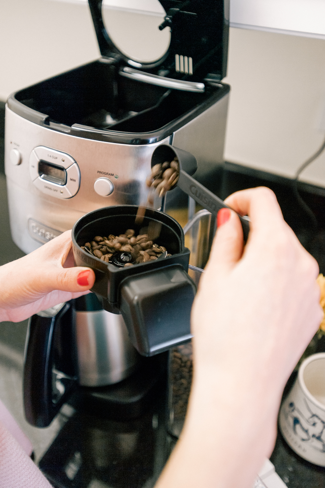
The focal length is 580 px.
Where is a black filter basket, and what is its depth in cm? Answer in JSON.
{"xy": [142, 282], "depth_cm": 45.1}
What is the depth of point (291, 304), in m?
0.414
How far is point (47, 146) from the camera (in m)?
0.662
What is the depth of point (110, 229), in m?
0.583
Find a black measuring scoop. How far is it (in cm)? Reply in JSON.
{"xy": [191, 182], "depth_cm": 49.9}
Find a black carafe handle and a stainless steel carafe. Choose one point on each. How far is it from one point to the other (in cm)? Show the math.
Black carafe handle: pixel (48, 365), depth ≈ 62.7 cm
Stainless steel carafe: pixel (73, 355), depth ≈ 69.1 cm
Difference in the image plane ≈ 1.8 cm
Depth difference = 69.1 - 62.7 = 6.4 cm
Distance = √(difference in the image plane² + depth difference²) = √(1.8² + 6.4²) = 6.6 cm
